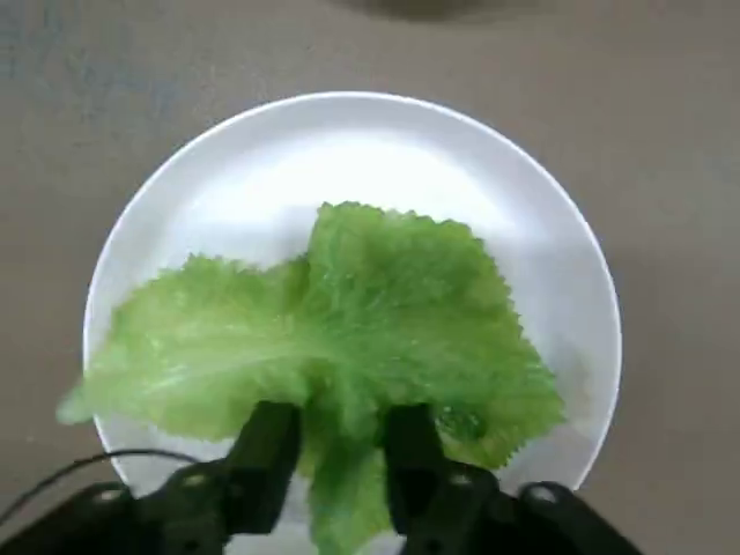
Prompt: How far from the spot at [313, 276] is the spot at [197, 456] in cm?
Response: Approx. 9.1 centimeters

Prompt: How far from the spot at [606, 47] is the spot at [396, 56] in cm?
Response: Approx. 7.3 centimeters

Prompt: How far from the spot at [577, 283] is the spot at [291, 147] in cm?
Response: Approx. 11.0 centimeters

